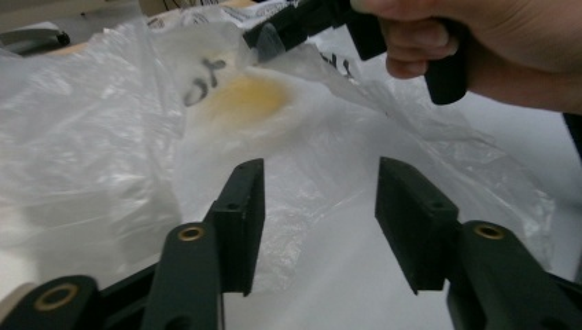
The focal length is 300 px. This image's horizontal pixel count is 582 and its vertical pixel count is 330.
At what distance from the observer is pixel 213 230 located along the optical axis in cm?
6.9

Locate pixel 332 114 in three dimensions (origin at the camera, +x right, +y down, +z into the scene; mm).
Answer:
(42, -51, 304)

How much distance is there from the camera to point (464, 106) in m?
0.316

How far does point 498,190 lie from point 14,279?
1.114 feet

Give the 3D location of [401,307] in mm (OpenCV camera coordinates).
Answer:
(66, 85, 177)

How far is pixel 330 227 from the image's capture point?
21.4cm

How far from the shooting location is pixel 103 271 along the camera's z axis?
18.7 cm

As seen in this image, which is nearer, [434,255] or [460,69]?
[434,255]

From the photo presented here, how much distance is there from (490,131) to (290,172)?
20.3cm

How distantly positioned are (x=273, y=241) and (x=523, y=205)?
0.639 ft

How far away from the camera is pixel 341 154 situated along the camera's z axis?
265 mm

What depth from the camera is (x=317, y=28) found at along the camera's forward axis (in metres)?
0.184

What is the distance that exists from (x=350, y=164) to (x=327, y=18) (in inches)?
4.76

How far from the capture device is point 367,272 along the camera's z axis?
0.191m

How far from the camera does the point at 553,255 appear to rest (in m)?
0.201

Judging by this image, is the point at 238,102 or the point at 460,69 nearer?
the point at 460,69

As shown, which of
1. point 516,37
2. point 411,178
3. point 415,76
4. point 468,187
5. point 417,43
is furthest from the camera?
point 468,187
